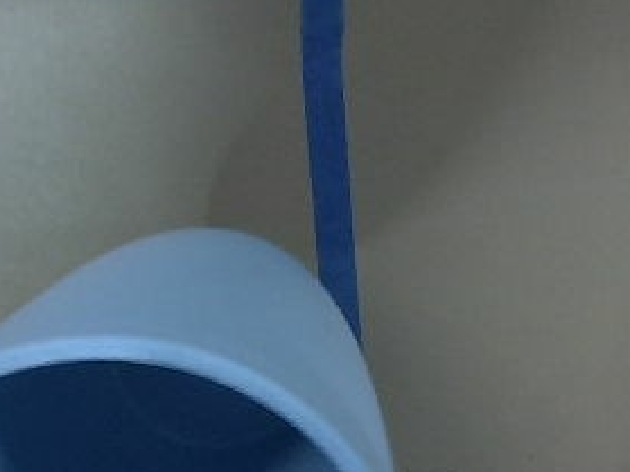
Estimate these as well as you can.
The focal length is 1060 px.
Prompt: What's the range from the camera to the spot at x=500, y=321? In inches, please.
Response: Estimated at 11.3 inches.

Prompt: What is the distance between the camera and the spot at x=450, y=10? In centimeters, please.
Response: Approximately 24.9 centimeters.

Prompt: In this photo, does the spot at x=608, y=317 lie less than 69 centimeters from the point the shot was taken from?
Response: Yes

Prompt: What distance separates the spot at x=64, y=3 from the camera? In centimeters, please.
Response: Estimated at 25.0 centimeters.

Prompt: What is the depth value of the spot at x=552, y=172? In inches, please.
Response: The depth is 10.5 inches.

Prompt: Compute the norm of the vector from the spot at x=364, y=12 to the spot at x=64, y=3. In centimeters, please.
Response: Best guess: 7.2 centimeters.

